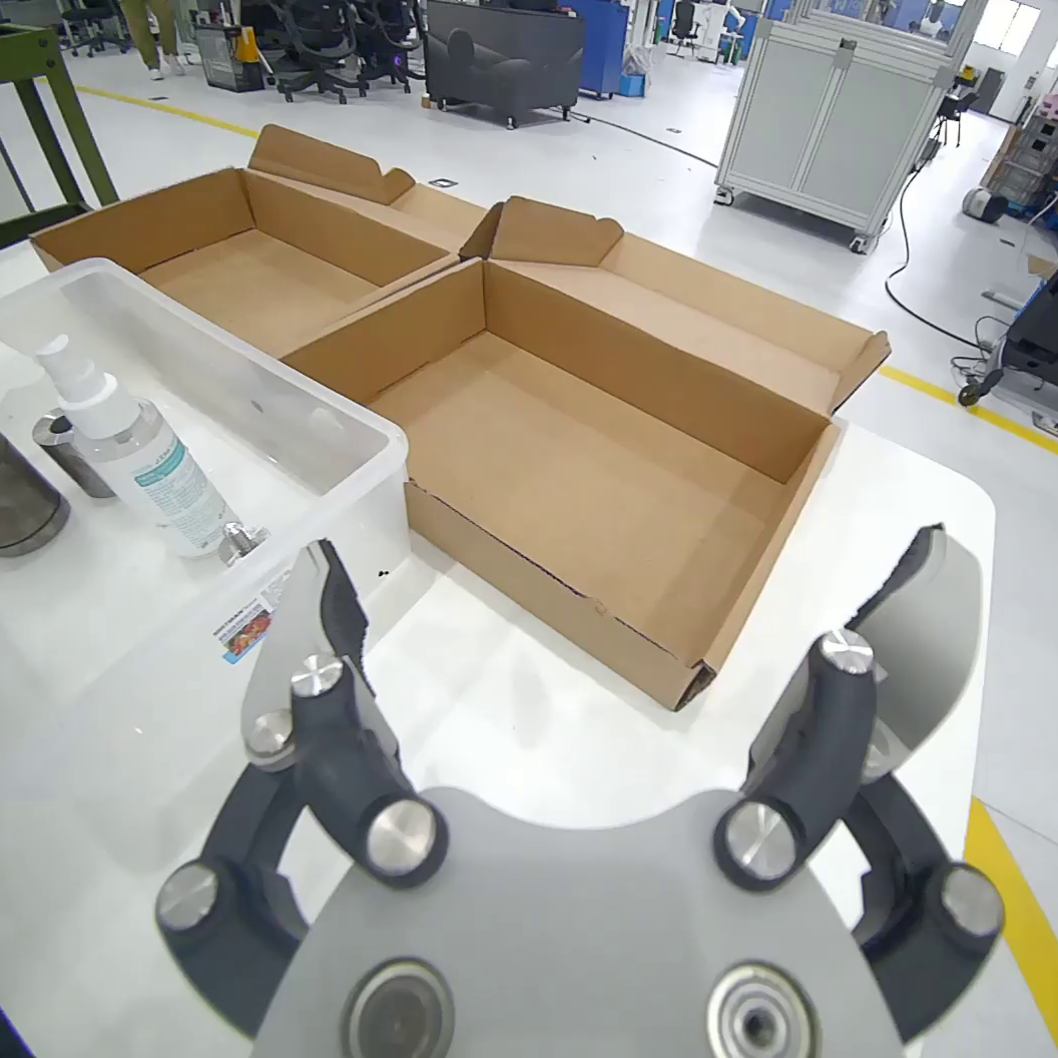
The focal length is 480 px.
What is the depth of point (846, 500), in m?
0.38
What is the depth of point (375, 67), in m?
3.18
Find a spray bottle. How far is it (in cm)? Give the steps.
Location: (126, 439)
Edges: (99, 474), (163, 418)
Span in the image = √((163 - 99)² + (474 - 418)²) = 85 px
True span ≈ 4.0 cm
Distance = focal length · true span / span in the image = 480 · 4.0 / 85 = 22.6 cm
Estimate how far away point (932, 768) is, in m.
0.25
